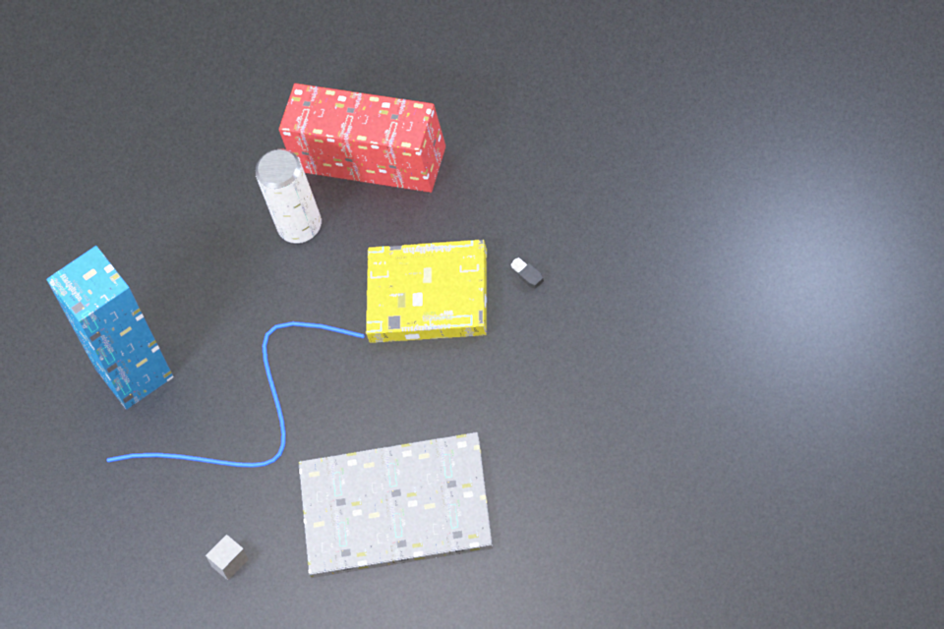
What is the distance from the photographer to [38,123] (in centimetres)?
374.6

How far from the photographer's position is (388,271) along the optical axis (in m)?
3.544

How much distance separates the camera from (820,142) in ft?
11.719

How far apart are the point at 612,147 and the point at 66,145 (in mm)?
670

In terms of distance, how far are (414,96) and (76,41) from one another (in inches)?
17.48

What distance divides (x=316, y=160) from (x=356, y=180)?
5.5cm

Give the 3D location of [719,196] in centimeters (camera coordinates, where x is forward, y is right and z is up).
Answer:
(355.7, 28.8, 13.8)

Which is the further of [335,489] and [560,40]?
[560,40]

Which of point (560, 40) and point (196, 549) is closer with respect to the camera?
point (196, 549)

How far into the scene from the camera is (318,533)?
340.9 cm

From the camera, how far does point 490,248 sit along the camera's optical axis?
3.568m

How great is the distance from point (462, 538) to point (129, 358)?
434mm

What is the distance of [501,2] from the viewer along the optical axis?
12.247ft

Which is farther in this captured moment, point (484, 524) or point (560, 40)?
point (560, 40)

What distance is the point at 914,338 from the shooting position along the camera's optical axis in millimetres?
3431

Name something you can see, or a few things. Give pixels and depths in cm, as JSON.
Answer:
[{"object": "plug", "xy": [528, 273], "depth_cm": 352.9}, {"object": "block", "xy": [227, 557], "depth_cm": 339.0}]

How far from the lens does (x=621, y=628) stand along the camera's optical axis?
331.3 centimetres

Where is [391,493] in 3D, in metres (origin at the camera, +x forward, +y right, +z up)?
(3.419, -0.090, -0.201)
